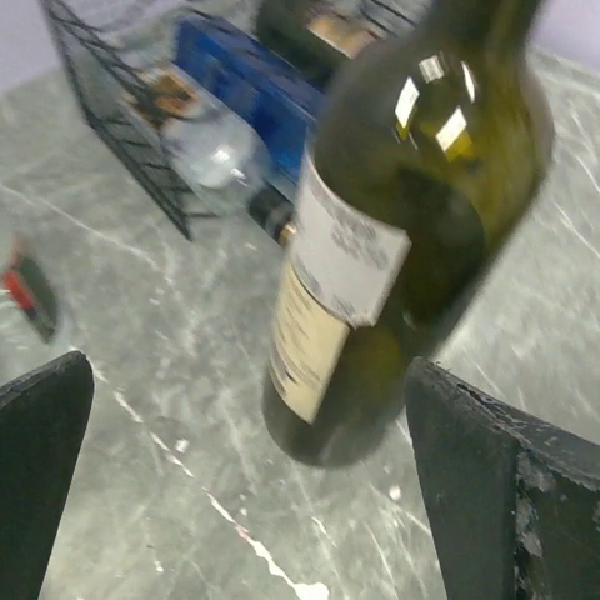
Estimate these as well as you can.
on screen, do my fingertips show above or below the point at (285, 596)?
Above
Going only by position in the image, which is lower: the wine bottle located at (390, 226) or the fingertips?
The fingertips
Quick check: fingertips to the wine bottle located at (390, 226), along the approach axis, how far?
0.036 m
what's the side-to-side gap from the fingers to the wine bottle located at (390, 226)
Right: 0.041 m
